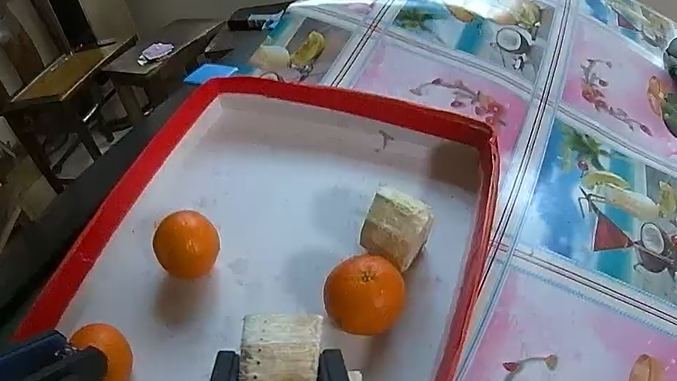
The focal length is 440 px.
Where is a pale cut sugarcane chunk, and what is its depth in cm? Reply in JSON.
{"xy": [281, 367], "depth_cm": 10.2}
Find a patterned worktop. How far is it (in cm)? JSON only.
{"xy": [629, 299], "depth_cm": 17.1}
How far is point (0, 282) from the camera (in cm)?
27.0
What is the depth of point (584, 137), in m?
0.240
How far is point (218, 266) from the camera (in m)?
0.226
